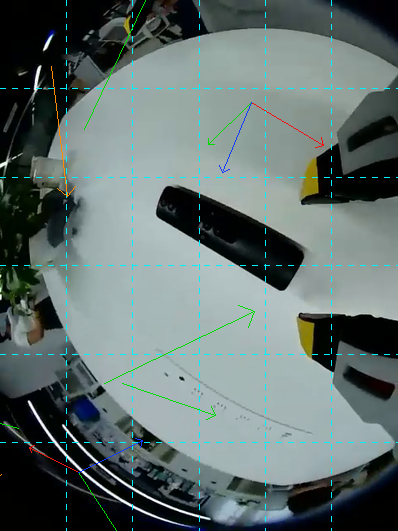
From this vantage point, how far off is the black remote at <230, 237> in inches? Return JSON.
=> {"estimate_in": 5.8}
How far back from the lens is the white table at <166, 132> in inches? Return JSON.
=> {"estimate_in": 7.1}
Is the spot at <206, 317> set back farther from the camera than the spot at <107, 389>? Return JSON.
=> {"estimate": false}
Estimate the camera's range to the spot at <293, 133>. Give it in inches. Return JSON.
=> {"estimate_in": 4.7}
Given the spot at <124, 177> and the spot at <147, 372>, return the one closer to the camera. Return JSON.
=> {"estimate": "spot at <124, 177>"}
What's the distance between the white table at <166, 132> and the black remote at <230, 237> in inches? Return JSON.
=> {"estimate_in": 6.5}
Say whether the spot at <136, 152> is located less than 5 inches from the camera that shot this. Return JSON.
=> {"estimate": false}
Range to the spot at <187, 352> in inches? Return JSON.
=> {"estimate_in": 8.1}
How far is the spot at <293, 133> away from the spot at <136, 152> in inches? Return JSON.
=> {"estimate_in": 8.2}
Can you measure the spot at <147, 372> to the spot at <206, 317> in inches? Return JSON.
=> {"estimate_in": 8.0}
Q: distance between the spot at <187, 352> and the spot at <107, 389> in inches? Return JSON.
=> {"estimate_in": 23.1}
